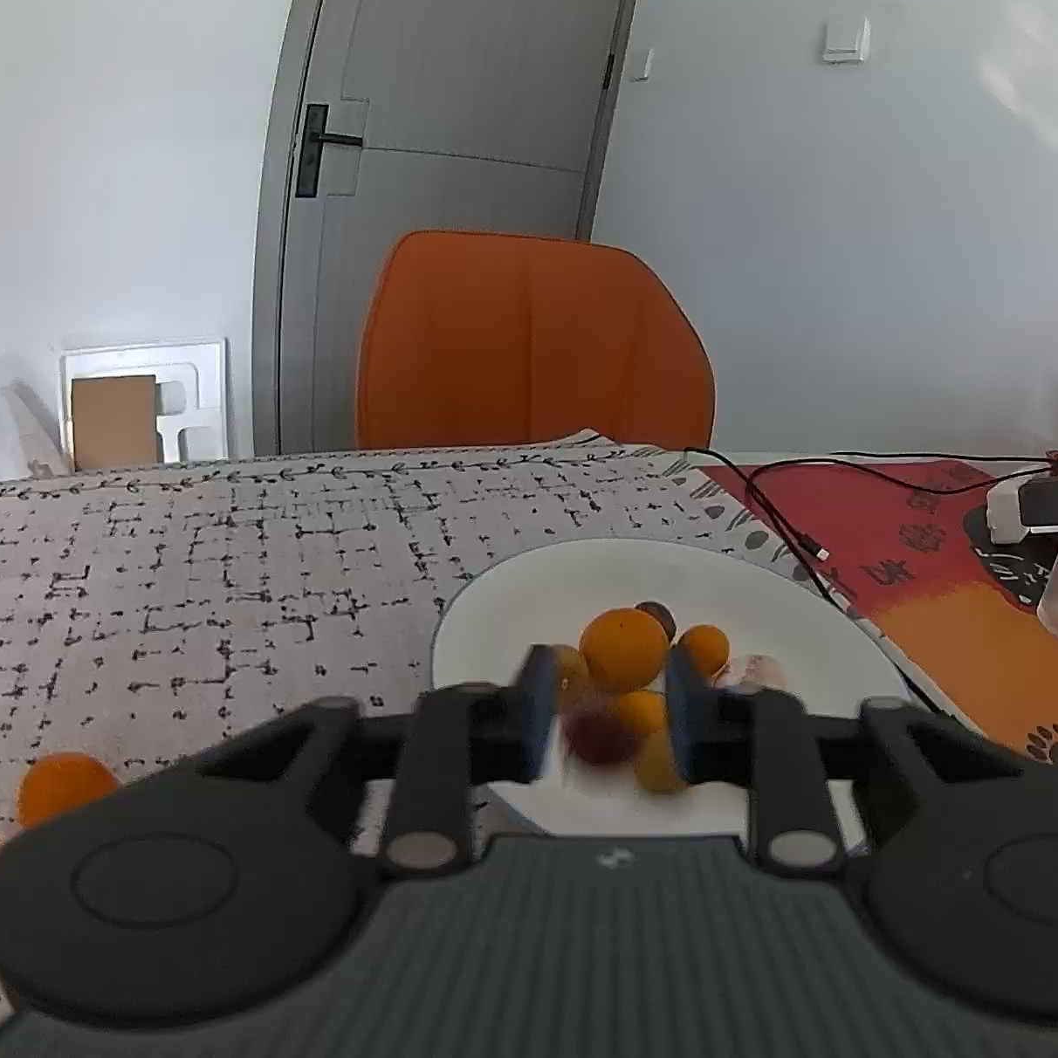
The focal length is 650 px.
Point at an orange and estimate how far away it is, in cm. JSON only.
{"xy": [621, 646], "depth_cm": 27.6}
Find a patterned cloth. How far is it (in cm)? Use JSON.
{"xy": [127, 618], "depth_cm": 25.3}
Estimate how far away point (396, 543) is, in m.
0.37
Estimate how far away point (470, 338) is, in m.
0.72
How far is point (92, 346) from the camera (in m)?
1.19
